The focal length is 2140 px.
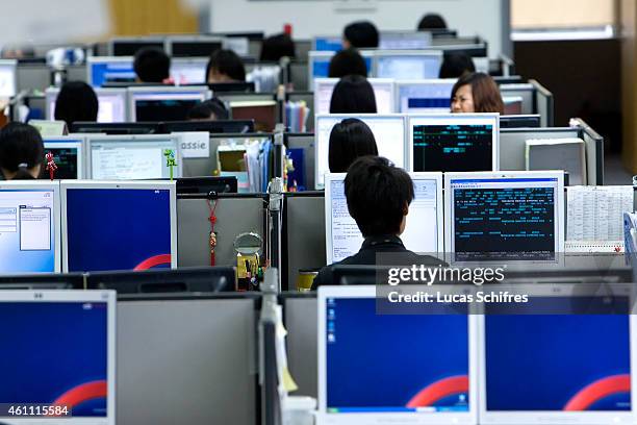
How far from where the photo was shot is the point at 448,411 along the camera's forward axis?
197 inches

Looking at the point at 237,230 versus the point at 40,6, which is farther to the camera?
the point at 40,6

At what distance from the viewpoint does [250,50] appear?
759 inches

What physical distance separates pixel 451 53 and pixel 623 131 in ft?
12.2

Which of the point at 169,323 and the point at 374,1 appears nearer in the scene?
the point at 169,323

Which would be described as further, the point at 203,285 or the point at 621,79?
the point at 621,79

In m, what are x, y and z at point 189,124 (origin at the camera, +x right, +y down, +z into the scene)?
(-0.61, -0.42, 10.12)

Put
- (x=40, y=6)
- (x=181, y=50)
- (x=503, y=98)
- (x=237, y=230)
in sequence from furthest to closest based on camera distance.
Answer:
(x=40, y=6)
(x=181, y=50)
(x=503, y=98)
(x=237, y=230)

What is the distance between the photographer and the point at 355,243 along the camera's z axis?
7.47 m

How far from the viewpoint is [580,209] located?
7.60 metres

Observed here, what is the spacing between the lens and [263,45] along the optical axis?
56.2ft

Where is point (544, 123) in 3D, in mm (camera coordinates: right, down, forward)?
(1253, -493, 11871)

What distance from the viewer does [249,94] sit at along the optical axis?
41.1ft

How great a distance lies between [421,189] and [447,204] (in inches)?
4.4

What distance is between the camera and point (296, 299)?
17.1ft

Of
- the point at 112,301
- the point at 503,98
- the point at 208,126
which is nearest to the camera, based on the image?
the point at 112,301

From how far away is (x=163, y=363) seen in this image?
524 centimetres

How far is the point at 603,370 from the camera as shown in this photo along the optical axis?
5002 millimetres

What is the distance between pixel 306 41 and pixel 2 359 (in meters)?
13.9

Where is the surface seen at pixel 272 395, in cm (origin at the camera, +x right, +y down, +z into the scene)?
(-11, 43, 510)

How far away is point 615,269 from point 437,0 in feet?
52.7

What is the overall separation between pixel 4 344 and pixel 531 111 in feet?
24.6

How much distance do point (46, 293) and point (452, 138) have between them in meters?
4.33
